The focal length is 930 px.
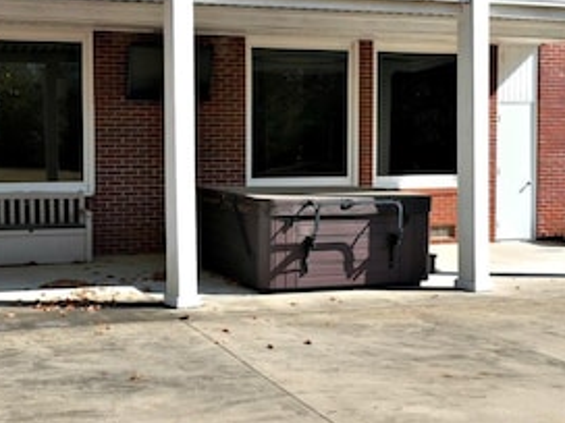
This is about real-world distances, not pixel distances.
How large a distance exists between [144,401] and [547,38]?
9475 mm

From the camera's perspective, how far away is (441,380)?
19.6 feet

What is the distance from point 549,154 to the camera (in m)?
14.2

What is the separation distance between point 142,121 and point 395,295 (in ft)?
14.4

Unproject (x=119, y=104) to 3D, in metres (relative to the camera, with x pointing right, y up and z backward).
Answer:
(-2.08, 1.37, -11.71)

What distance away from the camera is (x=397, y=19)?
10.2 metres

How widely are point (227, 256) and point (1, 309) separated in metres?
2.79

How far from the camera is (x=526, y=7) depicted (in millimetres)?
9449

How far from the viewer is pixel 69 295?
889 cm

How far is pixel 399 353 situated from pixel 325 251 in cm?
270

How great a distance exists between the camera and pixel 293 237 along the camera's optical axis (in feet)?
30.3

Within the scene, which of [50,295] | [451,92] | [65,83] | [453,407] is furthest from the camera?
[451,92]

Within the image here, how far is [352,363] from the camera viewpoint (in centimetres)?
643

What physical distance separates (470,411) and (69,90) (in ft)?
25.6

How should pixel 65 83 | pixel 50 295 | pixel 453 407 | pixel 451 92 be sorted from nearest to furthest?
pixel 453 407
pixel 50 295
pixel 65 83
pixel 451 92

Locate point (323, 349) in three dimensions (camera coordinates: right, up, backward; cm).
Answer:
(29, -101, -687)

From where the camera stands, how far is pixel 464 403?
5438mm

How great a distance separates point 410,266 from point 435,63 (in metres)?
4.74

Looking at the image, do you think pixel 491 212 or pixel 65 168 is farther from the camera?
pixel 491 212

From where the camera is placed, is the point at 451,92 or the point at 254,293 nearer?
the point at 254,293

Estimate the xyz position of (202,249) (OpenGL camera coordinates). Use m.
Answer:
(-0.97, -0.46, -11.13)

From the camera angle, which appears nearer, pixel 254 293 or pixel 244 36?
pixel 254 293

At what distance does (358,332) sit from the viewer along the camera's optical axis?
24.6ft
